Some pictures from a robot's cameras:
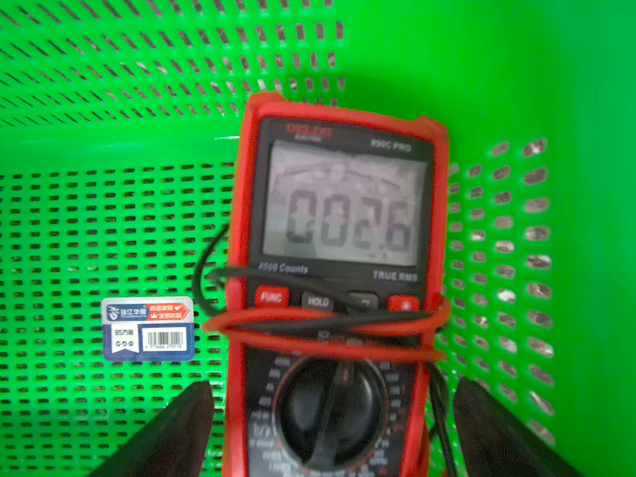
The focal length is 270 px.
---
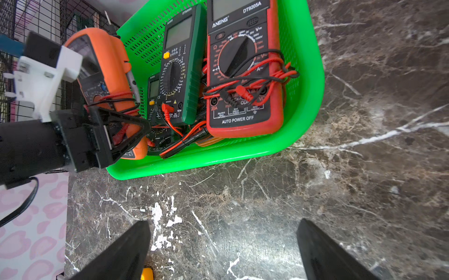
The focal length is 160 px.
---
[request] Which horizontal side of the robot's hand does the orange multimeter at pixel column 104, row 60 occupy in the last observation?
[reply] Left
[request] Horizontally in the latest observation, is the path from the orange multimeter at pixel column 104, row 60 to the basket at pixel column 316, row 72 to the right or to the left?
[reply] Right
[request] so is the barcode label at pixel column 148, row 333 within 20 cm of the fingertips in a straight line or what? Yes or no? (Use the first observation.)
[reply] Yes
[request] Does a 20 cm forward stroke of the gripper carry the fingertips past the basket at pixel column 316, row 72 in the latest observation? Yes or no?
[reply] Yes
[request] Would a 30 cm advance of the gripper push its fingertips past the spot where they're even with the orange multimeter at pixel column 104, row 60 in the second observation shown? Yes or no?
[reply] Yes
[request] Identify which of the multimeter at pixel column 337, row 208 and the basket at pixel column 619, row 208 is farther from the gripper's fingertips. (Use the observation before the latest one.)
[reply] The basket
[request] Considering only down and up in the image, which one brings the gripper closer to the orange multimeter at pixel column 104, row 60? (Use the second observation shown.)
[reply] Up
